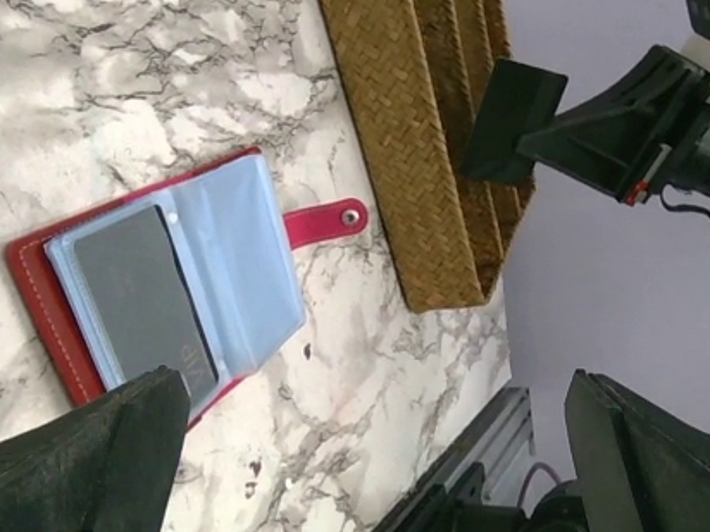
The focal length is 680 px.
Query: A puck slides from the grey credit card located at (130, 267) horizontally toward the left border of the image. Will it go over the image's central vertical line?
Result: no
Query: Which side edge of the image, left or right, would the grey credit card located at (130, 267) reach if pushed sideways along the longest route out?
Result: right
